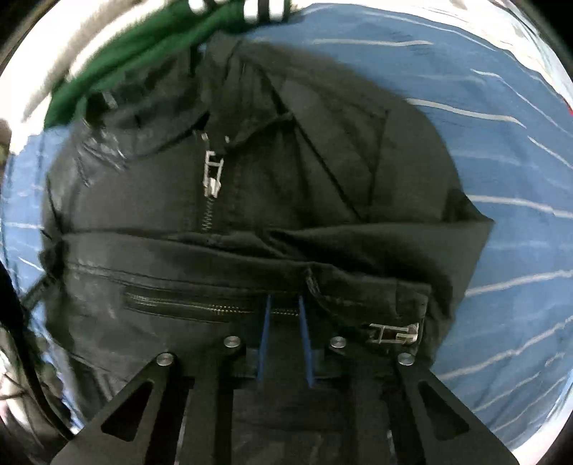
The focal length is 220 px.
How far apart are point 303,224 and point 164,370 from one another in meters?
0.10

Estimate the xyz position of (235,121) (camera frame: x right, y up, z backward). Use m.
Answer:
(-0.032, 0.082, -0.127)

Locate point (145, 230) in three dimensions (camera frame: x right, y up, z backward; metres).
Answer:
(-0.091, 0.010, -0.125)

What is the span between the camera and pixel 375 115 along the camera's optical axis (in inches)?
4.77

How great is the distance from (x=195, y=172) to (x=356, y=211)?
103 millimetres

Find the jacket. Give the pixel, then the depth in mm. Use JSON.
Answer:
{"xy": [250, 186], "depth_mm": 127}

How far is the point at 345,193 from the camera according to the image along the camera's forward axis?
124mm

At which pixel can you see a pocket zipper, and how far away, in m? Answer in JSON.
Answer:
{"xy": [186, 304], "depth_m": 0.116}

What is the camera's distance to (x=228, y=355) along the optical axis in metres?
0.07

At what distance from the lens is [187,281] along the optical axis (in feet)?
0.38

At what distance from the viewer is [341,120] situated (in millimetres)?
123

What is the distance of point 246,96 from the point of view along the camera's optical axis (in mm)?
127

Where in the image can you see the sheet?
(501,178)

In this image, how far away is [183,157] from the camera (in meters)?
0.13

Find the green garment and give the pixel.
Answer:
[143, 57]

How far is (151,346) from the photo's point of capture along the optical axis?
4.66 inches

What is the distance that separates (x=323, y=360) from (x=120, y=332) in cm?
14.6

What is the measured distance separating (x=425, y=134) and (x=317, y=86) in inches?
3.34
